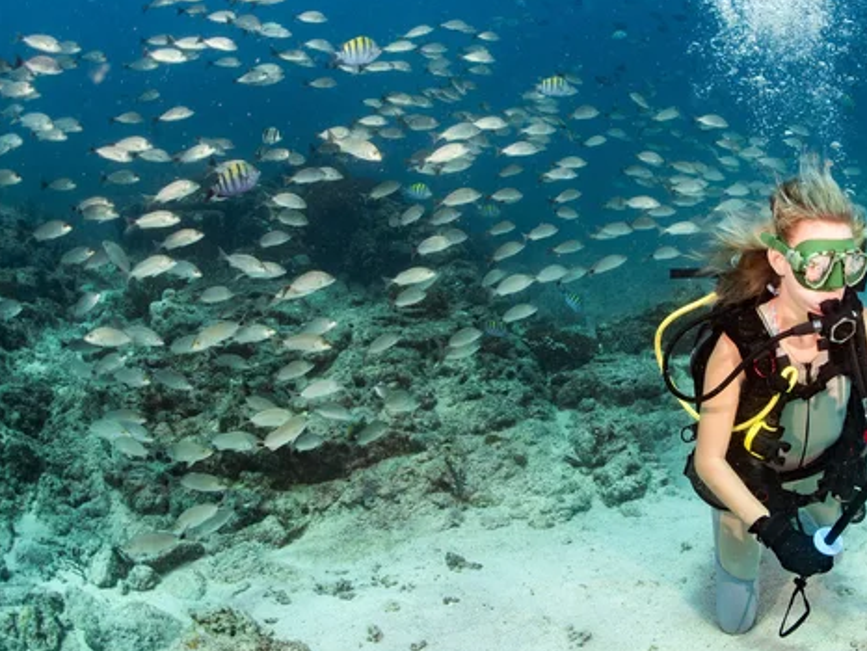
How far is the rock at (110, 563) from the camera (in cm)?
517.0
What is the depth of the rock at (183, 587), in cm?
521.1
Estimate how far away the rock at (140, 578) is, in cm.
516.8
